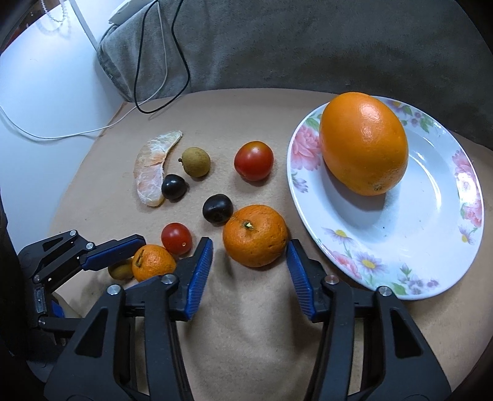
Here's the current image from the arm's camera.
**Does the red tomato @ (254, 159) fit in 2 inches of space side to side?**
Yes.

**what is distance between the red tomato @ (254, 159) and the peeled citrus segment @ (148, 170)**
0.116 metres.

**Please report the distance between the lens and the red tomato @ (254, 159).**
0.142 metres.

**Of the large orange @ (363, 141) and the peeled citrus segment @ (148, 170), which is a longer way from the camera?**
The peeled citrus segment.

